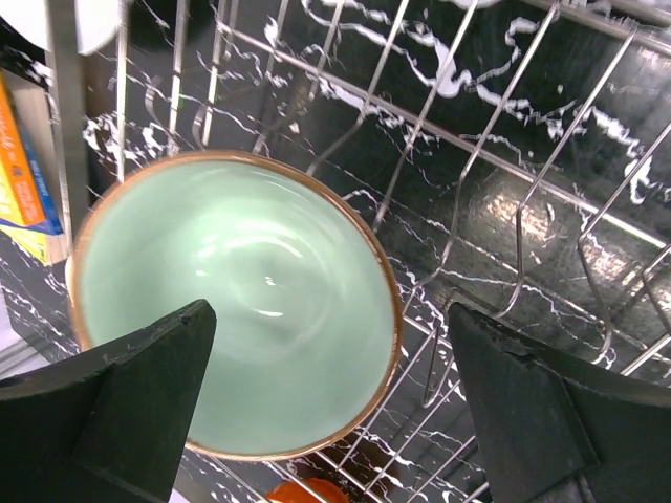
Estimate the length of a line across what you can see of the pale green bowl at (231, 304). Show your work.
Actual size ≈ 11.9 cm
Opposite edges: (115, 186), (367, 414)
Apparent size = √((367 - 115)² + (414 - 186)²) = 340 px
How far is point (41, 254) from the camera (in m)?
0.464
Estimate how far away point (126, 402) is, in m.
0.086
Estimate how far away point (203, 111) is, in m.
0.298
